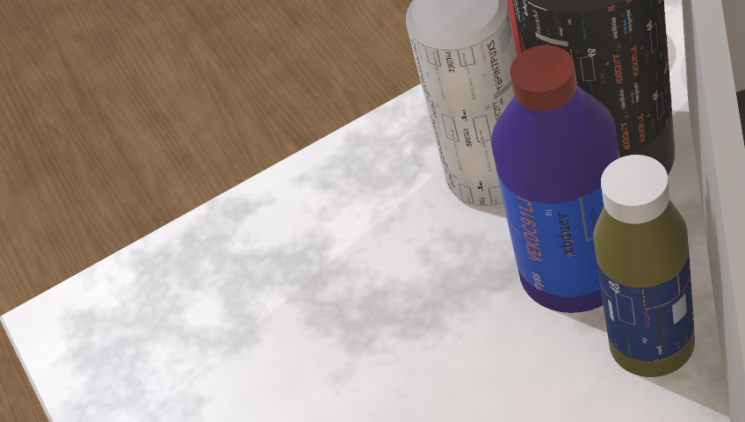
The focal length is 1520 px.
depth check: the bottle at [553, 178] vs pixel [738, 289], which is farther
Answer:
bottle at [553, 178]
The can at [465, 86] — depth? Give it in cm. Digits only.
Answer:
78.3
Report the depth value at pixel [598, 245]. Give it in cm. Digits only.
Answer:
71.3
How far away from the viewer does pixel [136, 324] sit? Give it in cm. Digits only.
Answer:
86.1
What's the depth of pixel [422, 18] in this frame? Give it in cm. Digits only.
Answer:
77.5
